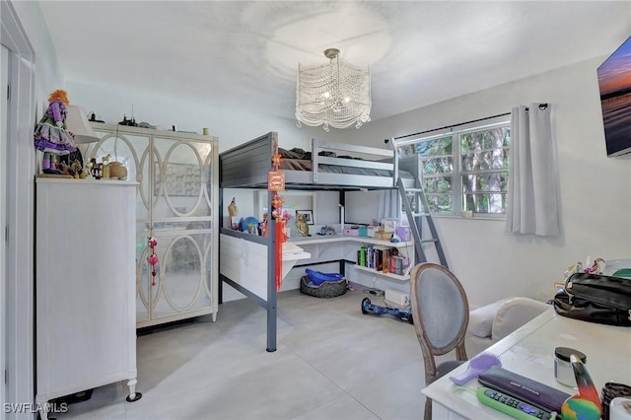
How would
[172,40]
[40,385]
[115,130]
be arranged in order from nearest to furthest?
1. [40,385]
2. [172,40]
3. [115,130]

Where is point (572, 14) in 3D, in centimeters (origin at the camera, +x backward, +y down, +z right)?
(-194, -123, 161)

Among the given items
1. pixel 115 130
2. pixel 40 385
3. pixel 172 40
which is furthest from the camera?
pixel 115 130

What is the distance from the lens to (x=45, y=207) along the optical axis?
67.6 inches

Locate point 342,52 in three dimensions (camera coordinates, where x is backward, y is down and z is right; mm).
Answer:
(-2455, -1245, 215)

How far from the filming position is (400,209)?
399 centimetres

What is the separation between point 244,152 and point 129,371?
1.89 metres

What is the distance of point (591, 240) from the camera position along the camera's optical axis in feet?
8.45

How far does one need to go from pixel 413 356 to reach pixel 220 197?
2.56 meters

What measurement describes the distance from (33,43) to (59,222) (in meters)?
0.96

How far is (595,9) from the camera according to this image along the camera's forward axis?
6.20ft

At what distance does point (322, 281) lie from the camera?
4.14 m

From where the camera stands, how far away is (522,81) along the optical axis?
295 centimetres

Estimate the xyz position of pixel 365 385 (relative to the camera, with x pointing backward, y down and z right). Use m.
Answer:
(-2.08, 1.17, 0.33)

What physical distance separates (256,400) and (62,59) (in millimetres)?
3010

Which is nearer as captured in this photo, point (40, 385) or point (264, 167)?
point (40, 385)

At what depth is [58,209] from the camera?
175 cm

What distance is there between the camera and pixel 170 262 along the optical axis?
3008mm

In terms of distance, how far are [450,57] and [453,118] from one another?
1.10m

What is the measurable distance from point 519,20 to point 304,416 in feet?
9.12

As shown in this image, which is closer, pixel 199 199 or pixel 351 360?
pixel 351 360

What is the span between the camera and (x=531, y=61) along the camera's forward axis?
2.60 metres

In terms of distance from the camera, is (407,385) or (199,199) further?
(199,199)
